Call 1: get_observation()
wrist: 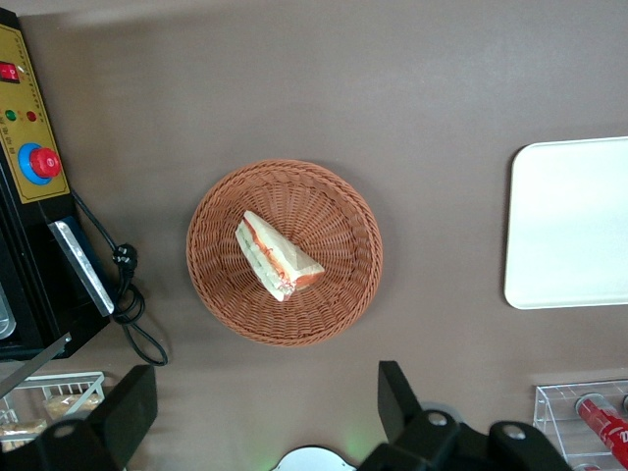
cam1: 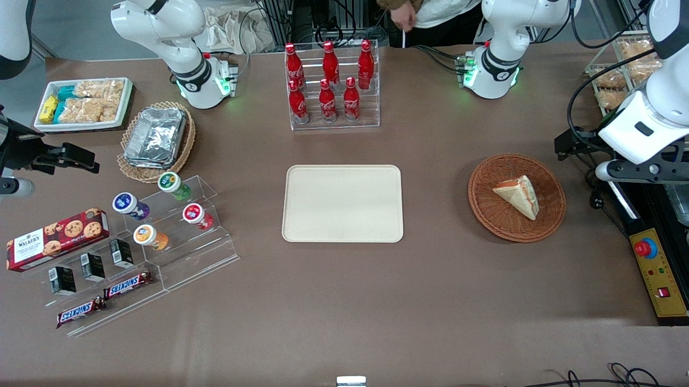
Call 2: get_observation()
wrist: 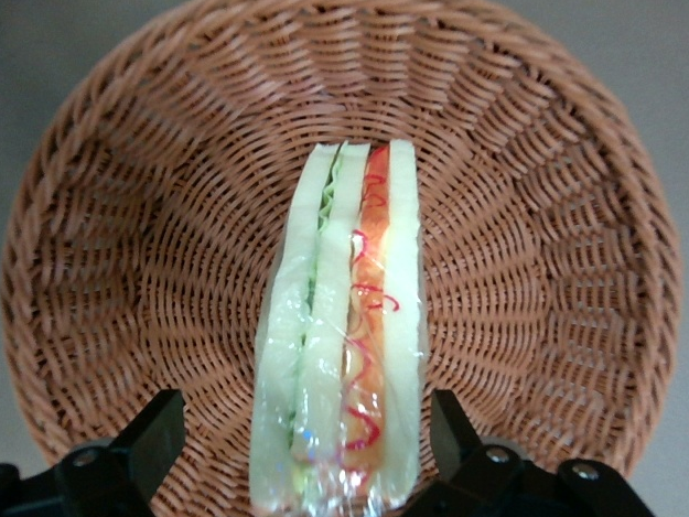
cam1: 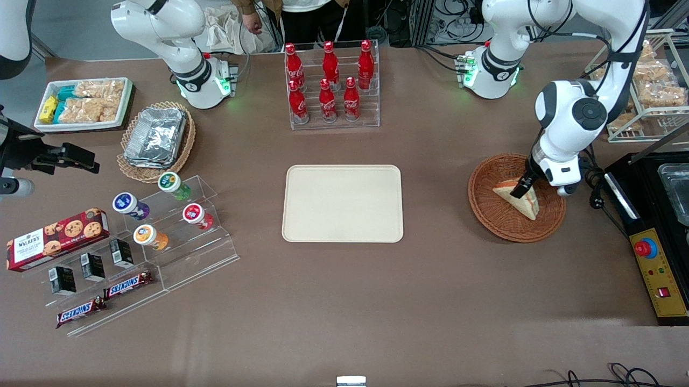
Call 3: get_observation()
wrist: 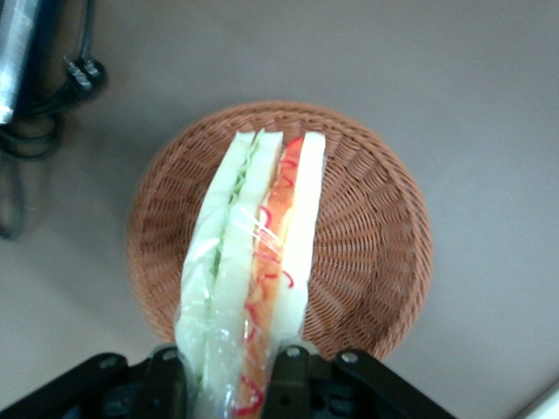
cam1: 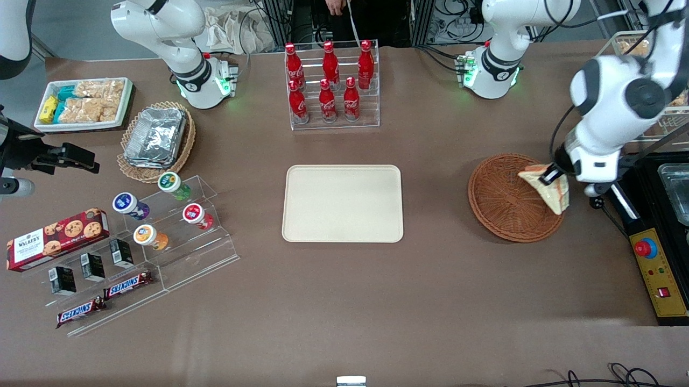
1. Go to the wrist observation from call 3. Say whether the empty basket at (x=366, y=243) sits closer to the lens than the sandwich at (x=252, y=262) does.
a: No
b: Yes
a
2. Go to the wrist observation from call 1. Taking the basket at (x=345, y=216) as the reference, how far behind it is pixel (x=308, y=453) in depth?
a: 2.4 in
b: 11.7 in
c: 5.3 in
c
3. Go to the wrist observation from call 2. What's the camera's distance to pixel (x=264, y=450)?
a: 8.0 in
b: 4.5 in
b
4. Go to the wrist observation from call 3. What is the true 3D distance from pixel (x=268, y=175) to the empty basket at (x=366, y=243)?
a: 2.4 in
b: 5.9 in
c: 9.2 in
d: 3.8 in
c
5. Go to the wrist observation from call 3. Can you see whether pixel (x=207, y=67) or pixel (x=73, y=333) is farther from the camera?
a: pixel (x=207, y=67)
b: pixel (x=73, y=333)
b
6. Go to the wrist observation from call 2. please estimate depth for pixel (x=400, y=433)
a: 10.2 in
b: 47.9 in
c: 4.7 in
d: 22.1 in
c
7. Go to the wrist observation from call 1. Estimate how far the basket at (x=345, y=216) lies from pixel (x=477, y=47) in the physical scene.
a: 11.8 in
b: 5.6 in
a
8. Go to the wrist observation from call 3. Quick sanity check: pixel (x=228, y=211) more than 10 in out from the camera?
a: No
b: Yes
a
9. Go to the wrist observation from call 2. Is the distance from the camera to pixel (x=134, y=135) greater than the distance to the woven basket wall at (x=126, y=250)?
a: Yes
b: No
b
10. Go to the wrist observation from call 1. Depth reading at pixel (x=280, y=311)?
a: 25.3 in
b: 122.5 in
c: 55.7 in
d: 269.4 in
a
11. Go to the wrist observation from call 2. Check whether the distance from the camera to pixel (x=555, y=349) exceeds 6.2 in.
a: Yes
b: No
a
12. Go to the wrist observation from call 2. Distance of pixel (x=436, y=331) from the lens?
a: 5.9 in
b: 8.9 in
b
